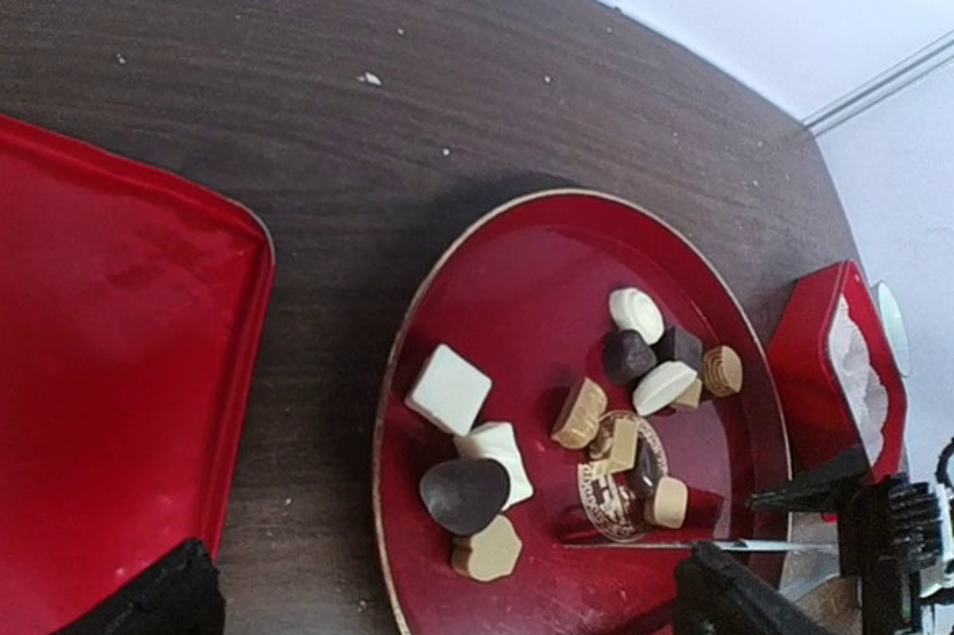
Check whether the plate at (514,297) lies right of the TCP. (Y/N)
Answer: Y
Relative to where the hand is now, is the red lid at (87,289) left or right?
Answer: left
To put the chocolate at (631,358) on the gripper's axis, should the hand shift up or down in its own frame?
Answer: down
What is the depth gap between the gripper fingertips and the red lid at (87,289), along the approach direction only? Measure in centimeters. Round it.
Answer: 9 centimeters
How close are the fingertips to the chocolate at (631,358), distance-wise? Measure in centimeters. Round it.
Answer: 20 centimeters
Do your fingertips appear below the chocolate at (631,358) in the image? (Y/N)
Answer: Y
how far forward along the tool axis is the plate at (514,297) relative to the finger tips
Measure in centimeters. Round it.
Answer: 18 centimeters
